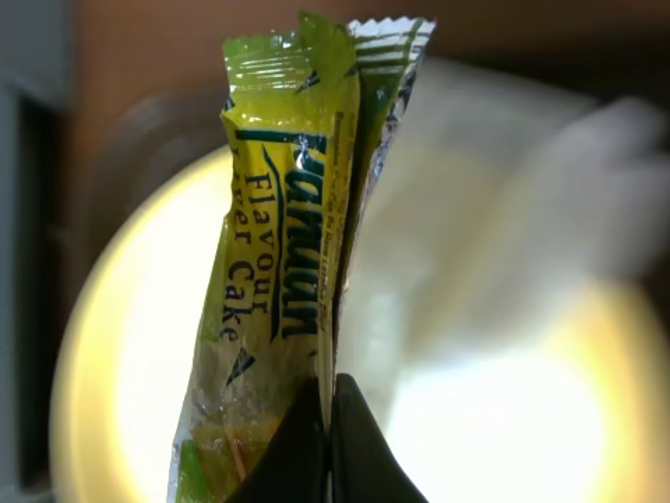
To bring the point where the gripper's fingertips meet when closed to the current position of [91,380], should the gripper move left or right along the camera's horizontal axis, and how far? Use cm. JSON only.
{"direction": "left", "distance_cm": 9.1}

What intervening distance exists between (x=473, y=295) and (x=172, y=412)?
0.125 meters

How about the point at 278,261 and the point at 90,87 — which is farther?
the point at 90,87

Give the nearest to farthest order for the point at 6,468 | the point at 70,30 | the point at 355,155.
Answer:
the point at 355,155 → the point at 6,468 → the point at 70,30

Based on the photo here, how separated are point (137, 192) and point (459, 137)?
13.6 centimetres

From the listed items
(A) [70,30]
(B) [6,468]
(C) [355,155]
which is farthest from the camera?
(A) [70,30]

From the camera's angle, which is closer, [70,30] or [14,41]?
[14,41]

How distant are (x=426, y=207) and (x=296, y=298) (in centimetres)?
10.2

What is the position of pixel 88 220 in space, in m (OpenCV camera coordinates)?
(-0.109, -0.014, 0.196)

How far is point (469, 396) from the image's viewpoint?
162 mm

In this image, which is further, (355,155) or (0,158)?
(0,158)

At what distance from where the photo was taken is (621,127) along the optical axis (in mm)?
169

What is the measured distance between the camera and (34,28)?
18.2cm

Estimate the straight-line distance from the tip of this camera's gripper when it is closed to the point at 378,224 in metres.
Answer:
0.093

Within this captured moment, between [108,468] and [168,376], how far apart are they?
1.52 inches

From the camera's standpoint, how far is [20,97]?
17.3cm

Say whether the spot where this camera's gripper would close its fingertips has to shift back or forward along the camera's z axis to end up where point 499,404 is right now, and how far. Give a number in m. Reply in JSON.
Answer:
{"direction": "forward", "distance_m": 0.066}

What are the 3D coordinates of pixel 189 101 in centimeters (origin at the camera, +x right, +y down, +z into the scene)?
(-6.4, -6.6, 19.6)

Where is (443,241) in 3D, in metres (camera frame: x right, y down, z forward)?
(0.040, -0.004, 0.171)

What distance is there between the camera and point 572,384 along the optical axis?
16.0 cm

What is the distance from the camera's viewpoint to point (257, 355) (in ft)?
0.273

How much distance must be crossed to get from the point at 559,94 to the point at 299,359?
5.96 inches

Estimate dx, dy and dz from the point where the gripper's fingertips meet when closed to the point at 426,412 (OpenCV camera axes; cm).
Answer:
(3.5, 2.3, 6.7)

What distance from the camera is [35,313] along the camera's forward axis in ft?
0.567

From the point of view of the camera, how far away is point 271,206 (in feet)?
0.274

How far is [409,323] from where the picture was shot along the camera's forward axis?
170mm
